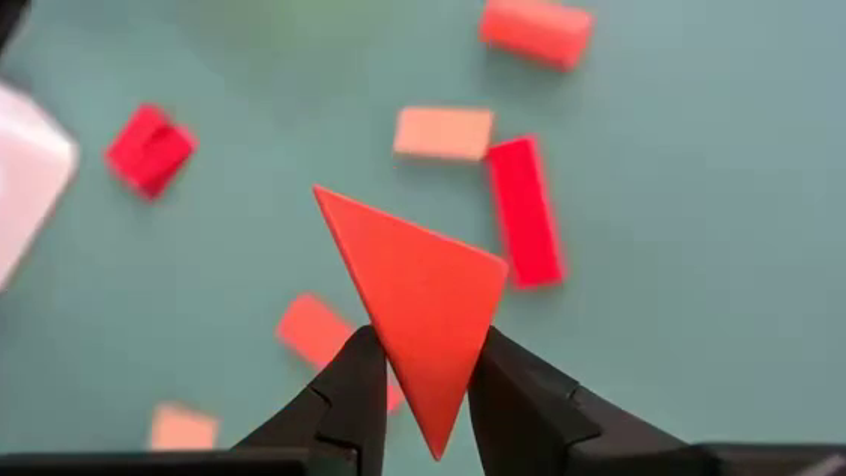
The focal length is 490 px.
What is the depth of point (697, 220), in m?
0.28
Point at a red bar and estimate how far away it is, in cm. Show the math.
Pixel: (529, 225)
Opposite edges: (509, 142), (541, 283)
Apparent span = sqrt((541 - 509)^2 + (283 - 142)^2) = 145 px
True span: about 8.8 cm
Distance from the camera = focal length * true span / apparent span = 490 * 8.8 / 145 = 29.7 cm
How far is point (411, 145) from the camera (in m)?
0.33
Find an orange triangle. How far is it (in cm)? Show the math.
Pixel: (428, 279)
Opposite edges: (374, 324), (504, 265)
Apparent span = sqrt((504 - 374)^2 + (324 - 265)^2) = 143 px
True span: about 2.9 cm
Distance from the camera = focal length * true span / apparent span = 490 * 2.9 / 143 = 9.9 cm
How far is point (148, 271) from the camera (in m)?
0.41
